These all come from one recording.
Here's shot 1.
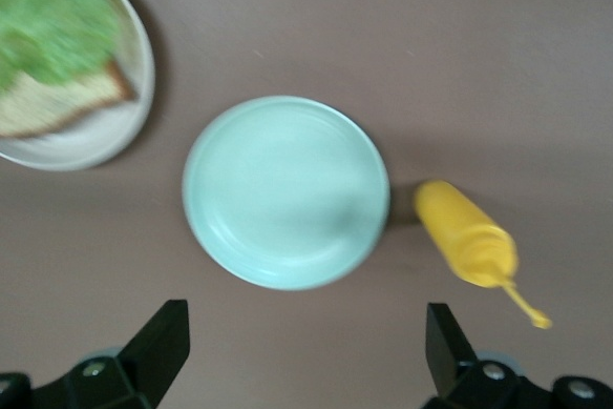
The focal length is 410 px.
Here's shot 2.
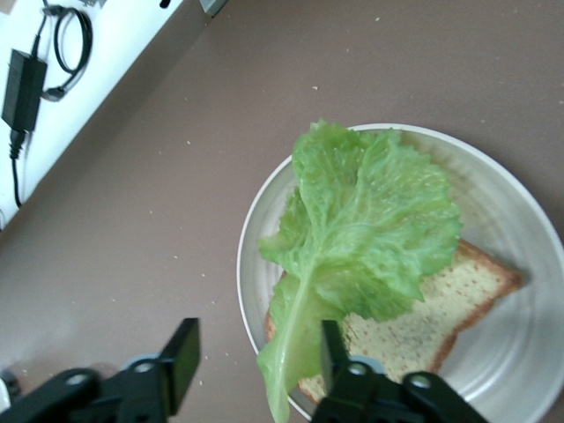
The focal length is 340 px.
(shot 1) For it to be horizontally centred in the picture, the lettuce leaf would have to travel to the right.
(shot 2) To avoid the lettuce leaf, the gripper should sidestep left.
